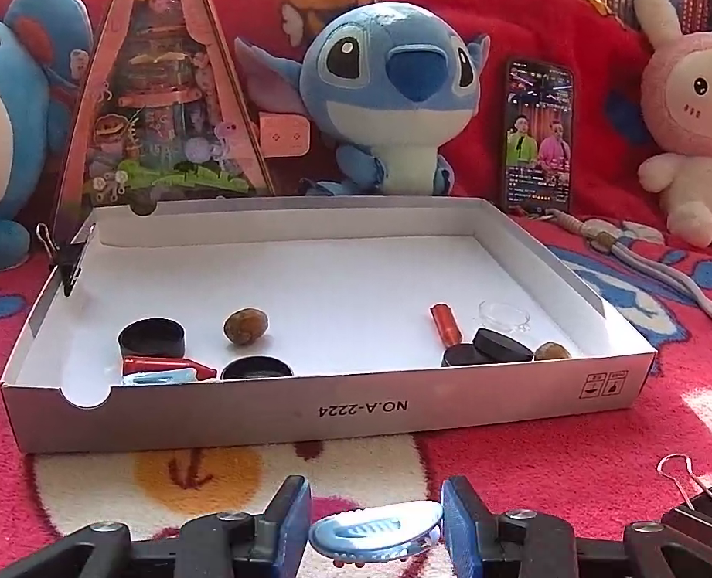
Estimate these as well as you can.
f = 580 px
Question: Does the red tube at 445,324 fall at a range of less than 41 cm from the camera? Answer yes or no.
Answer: Yes

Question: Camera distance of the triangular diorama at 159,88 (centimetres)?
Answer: About 38.5 cm from the camera.

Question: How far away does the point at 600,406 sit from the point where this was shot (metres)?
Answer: Looks like 0.262 m.

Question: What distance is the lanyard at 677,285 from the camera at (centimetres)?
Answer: Roughly 40.7 cm from the viewpoint.

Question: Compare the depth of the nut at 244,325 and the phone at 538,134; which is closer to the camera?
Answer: Should be the nut.

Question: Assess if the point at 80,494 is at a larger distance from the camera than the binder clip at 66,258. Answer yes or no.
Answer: No

